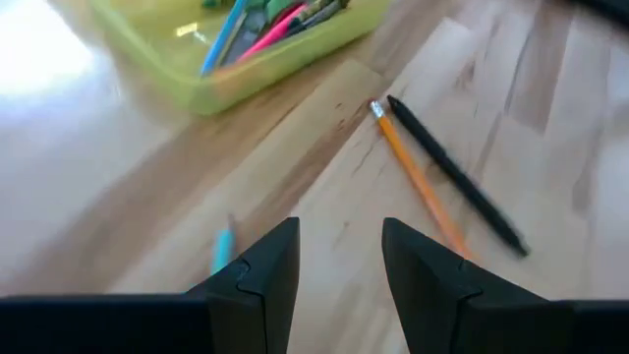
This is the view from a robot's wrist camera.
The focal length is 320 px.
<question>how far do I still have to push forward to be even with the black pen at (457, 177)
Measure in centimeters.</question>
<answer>11.1 cm</answer>
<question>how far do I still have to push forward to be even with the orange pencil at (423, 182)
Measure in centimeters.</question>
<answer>10.6 cm</answer>
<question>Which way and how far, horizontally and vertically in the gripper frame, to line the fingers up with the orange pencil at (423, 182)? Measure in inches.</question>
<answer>right by 2.4 in and down by 0.8 in</answer>
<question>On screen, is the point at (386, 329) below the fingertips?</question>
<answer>yes</answer>
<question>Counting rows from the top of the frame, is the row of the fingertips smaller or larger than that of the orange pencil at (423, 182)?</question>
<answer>larger</answer>
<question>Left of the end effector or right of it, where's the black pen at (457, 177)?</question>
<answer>right</answer>
